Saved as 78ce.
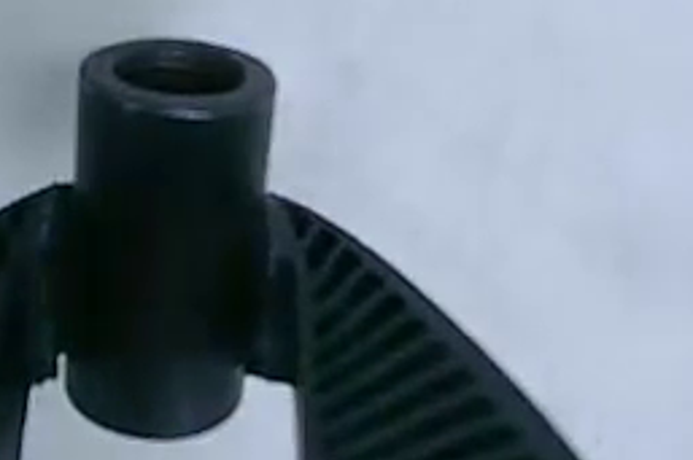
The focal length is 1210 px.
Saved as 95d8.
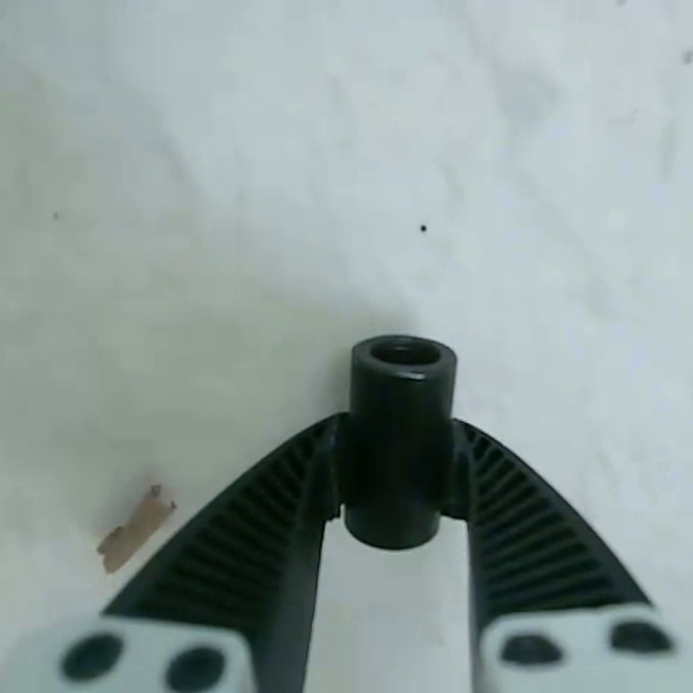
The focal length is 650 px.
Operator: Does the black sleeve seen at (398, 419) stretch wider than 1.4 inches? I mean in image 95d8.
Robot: no
